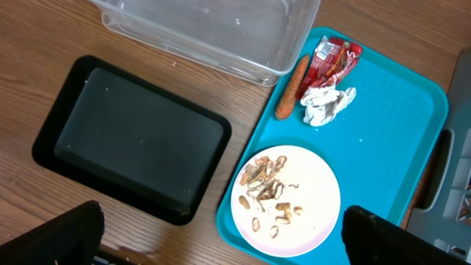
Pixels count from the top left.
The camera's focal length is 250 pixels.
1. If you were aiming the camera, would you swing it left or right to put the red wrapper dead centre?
right
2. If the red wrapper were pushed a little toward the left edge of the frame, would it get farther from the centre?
no
